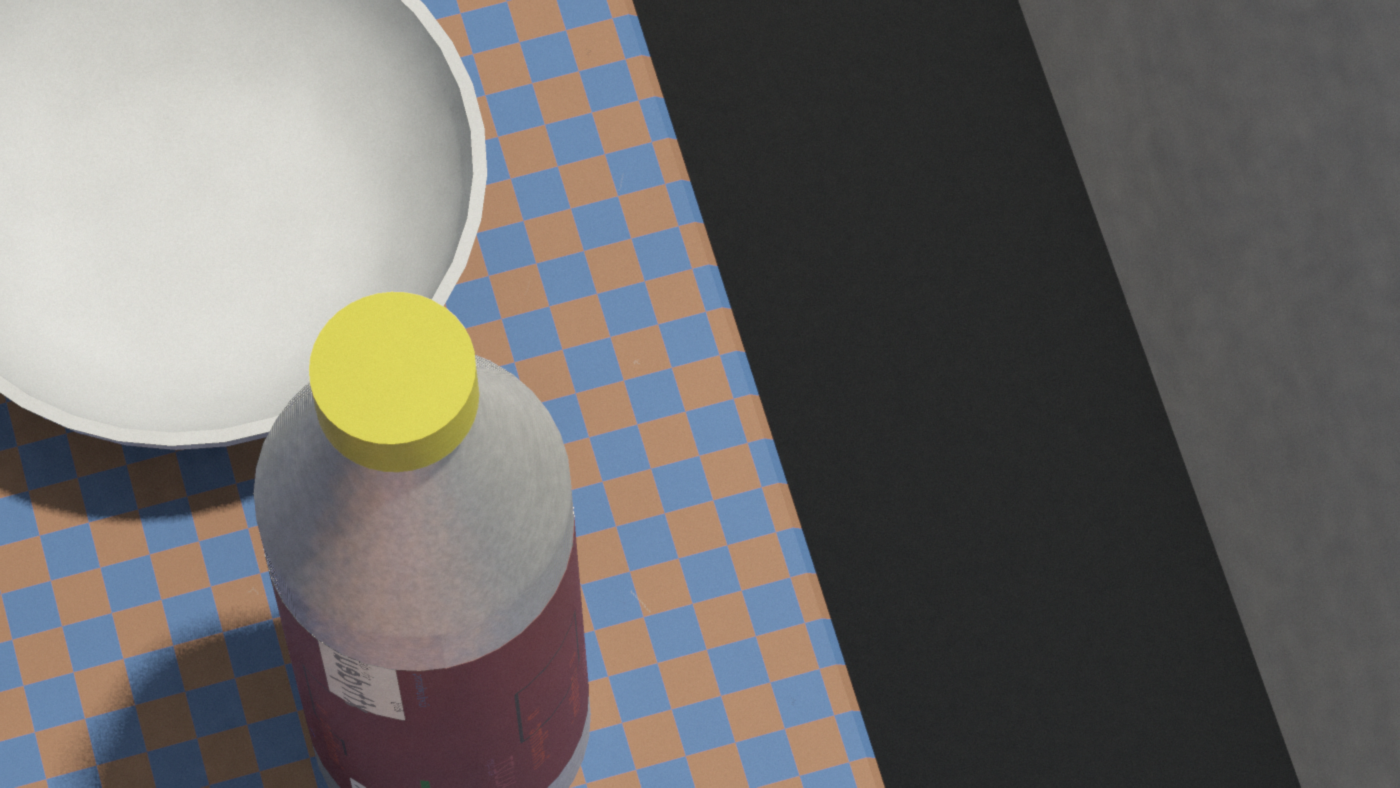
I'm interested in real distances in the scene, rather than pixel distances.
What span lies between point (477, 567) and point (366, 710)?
6.3 centimetres

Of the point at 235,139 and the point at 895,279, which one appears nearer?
the point at 235,139

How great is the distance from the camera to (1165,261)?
1.621 m

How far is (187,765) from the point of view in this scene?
3.270 ft

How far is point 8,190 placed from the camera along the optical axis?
1040mm

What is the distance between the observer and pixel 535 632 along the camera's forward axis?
0.897m

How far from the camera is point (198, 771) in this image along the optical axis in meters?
0.996

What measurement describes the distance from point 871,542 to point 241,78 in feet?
2.118

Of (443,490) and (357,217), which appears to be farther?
(357,217)

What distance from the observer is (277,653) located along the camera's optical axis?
100.7cm

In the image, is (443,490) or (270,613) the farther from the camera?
(270,613)

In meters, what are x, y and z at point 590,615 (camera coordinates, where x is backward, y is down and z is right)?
(-1.010, 0.048, -0.024)

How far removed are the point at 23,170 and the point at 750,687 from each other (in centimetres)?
20.3

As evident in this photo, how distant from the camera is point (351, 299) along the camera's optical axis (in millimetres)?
1035

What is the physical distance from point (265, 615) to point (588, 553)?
0.072 metres

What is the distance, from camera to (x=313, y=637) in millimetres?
891

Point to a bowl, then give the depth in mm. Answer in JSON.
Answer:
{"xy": [217, 200], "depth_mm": 1047}

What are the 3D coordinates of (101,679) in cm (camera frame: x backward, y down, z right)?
(-100.5, 6.2, -13.0)
